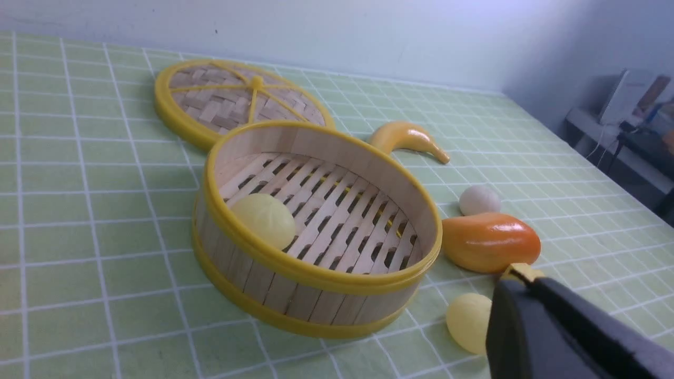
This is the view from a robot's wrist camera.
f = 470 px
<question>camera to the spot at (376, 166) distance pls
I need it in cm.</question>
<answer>50.3cm</answer>
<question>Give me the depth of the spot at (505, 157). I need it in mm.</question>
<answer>796mm</answer>
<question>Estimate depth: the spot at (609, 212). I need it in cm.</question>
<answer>76.2cm</answer>
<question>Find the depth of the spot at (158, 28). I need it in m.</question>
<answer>0.632m</answer>
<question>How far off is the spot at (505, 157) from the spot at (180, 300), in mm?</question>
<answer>610mm</answer>
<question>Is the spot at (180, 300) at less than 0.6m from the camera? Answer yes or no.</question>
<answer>Yes</answer>
